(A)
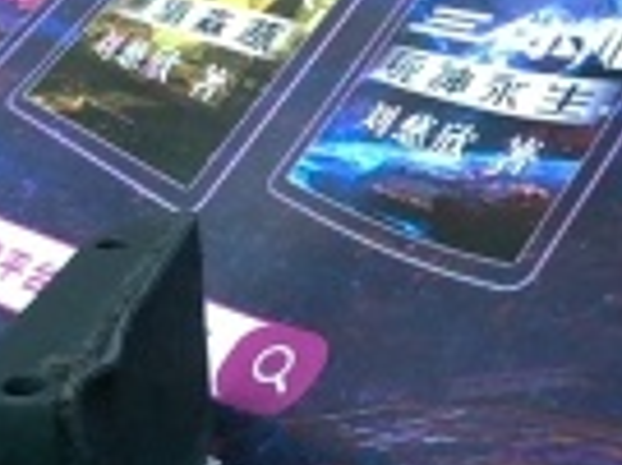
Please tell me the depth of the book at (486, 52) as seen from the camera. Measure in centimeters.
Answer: It's roughly 11.9 centimetres from the lens.
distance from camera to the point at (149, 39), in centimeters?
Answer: The point at (149, 39) sits about 14.9 centimetres away.
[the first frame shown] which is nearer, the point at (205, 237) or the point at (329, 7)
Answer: The nearer one is the point at (205, 237).
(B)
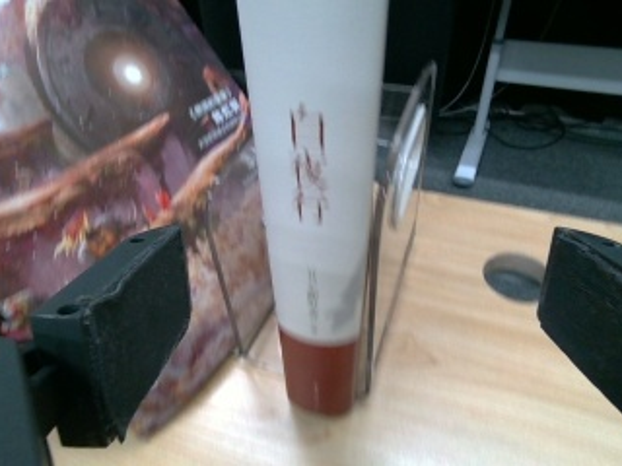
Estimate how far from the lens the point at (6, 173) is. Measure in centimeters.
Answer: Somewhere near 19.3 centimetres.
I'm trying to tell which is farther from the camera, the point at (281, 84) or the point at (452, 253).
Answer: The point at (452, 253) sits farther back.
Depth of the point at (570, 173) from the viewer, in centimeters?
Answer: Approximately 148.5 centimetres.
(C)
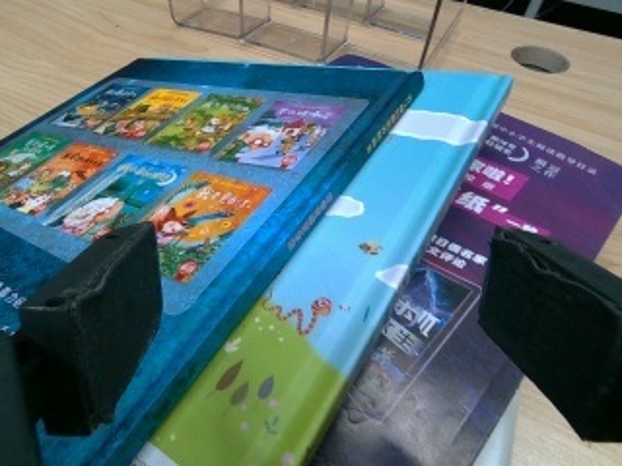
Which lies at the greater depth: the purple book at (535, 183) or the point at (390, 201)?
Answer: Looks like the purple book at (535, 183).
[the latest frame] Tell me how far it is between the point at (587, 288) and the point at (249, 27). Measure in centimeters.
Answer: About 38.3 centimetres apart.
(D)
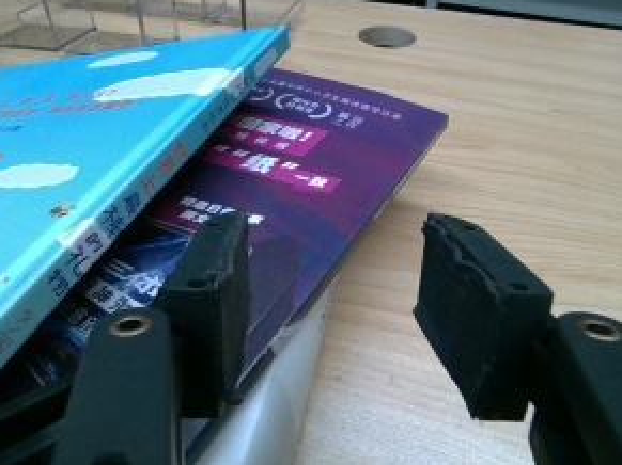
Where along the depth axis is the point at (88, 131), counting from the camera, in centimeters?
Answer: It's about 16.2 centimetres away.
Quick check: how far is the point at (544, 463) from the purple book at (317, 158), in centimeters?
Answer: Best guess: 14.3 centimetres.
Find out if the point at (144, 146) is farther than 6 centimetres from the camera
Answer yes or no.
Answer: Yes.
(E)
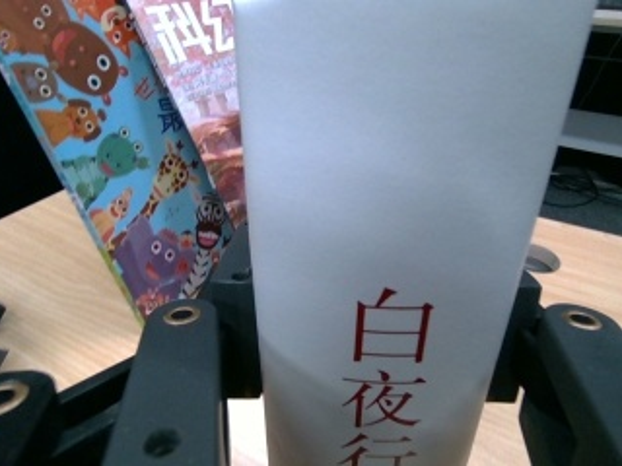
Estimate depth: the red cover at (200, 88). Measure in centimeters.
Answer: Roughly 31.8 centimetres.
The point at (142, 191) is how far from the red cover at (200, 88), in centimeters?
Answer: 9.0 centimetres or so.
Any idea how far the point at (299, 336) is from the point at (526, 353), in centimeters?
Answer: I'd say 4.1 centimetres.
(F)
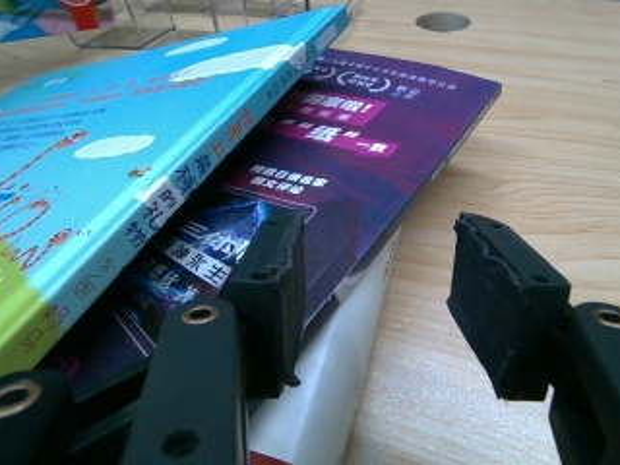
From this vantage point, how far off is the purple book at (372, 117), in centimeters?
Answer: Approximately 18.7 centimetres.
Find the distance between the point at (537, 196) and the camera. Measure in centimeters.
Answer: Around 20.5 centimetres.
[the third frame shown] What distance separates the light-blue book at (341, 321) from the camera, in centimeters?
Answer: Estimated at 12.2 centimetres.
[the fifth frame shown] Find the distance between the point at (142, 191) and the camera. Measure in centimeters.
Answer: Somewhere near 32.4 centimetres.
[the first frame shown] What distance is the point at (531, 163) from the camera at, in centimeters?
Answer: 10.1 centimetres.
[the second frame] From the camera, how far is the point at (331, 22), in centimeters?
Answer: The camera is 11.1 centimetres from the point at (331, 22).
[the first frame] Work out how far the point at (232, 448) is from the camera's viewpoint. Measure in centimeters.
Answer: It's about 9.0 centimetres away.
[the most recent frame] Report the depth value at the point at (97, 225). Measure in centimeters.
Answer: It's about 10.7 centimetres away.
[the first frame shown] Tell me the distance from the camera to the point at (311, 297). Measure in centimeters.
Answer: The point at (311, 297) sits about 9.9 centimetres away.
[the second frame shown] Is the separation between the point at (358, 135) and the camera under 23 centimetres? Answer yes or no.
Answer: Yes.
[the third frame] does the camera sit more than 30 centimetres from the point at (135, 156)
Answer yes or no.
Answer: No.
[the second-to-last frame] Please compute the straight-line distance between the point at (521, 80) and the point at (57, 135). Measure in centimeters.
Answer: Approximately 28.8 centimetres.
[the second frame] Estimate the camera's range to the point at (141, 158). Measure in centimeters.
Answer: Roughly 23.5 centimetres from the viewpoint.
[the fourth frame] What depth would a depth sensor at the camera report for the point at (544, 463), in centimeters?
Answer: Somewhere near 6.6 centimetres.
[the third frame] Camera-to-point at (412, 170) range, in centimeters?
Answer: It's about 16.8 centimetres away.
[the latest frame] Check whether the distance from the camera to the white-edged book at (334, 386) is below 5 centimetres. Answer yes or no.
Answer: No.
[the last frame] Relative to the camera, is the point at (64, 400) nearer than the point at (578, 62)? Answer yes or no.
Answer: Yes.
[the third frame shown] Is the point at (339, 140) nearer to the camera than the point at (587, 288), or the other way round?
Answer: The point at (587, 288) is closer.
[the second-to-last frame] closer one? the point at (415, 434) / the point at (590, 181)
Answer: The point at (415, 434), by the look of it.
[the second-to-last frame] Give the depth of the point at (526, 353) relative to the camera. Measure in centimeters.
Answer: The depth is 7.5 centimetres.
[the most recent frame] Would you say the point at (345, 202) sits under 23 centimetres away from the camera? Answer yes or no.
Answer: Yes.
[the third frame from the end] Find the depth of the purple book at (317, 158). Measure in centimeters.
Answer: It's roughly 19.0 centimetres from the lens.
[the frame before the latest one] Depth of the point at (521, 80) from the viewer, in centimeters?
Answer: Somewhere near 4.8 centimetres.
